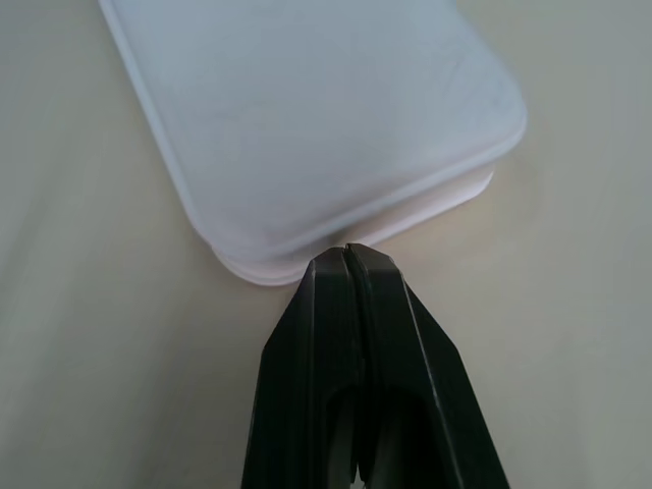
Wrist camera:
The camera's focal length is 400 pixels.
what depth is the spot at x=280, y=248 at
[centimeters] 9.0 centimeters
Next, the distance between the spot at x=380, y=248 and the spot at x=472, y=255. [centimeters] 2.4 centimeters
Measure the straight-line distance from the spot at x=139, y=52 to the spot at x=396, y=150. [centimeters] 8.3 centimeters
